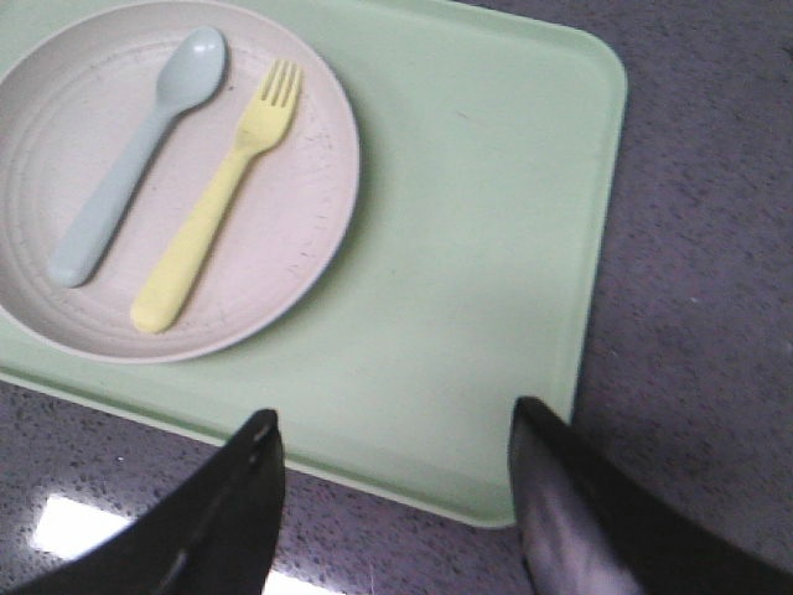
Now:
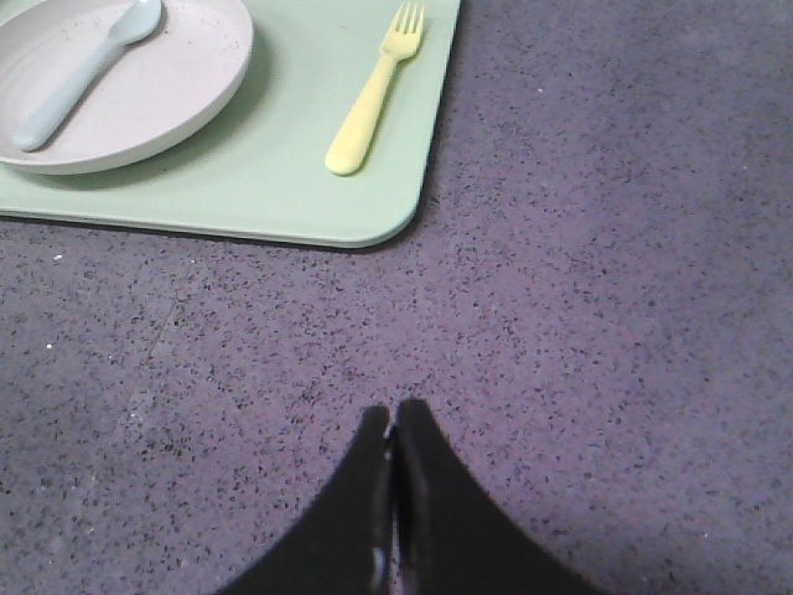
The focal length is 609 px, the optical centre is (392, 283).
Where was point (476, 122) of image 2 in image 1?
[626, 317]
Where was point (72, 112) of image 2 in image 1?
[119, 223]
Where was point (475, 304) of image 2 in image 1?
out of view
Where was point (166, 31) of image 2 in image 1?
[233, 88]
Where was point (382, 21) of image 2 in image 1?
[516, 114]
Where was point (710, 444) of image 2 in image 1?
out of view
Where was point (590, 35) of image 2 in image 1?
[780, 186]
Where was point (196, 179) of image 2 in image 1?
[281, 360]
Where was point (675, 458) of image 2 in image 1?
out of view
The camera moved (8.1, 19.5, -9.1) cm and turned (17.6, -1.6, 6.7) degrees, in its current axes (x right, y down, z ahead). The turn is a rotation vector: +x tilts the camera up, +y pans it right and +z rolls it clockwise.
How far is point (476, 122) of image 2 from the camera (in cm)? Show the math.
Same point in image 1: (626, 317)
Lens distortion: small
Corrected for the turn = (626, 317) rotated by (-17.6, 1.6, -6.7) degrees = (675, 484)
Parallax in y = 484 - 122 = 362 px
Pixels from centre = 484 - 283 = 201 px
Depth = (focal length · move down - pixels from centre · move ahead) / parallax = (609 · 19.5 - 201 · (-9.1)) / 362 = (11875.5 - (-1829.1)) / 362 = 13704.6 / 362 = 37.9 cm
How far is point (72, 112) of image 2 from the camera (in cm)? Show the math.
Same point in image 1: (119, 223)
Lens distortion: small
Corrected for the turn = (119, 223) rotated by (-17.6, 1.6, -6.7) degrees = (139, 444)
Parallax in y = 444 - 112 = 332 px
Pixels from centre = 444 - 283 = 161 px
Depth = (focal length · move down - pixels from centre · move ahead) / parallax = (609 · 19.5 - 161 · (-9.1)) / 332 = (11875.5 - (-1465.1)) / 332 = 13340.6 / 332 = 40.2 cm
